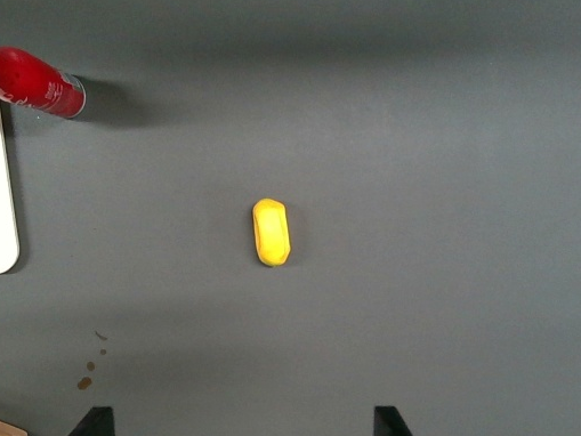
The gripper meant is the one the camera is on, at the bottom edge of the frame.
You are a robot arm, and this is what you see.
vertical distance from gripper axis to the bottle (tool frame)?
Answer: 19.2 cm up
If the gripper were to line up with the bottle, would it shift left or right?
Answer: left
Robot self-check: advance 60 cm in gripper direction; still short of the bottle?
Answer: no
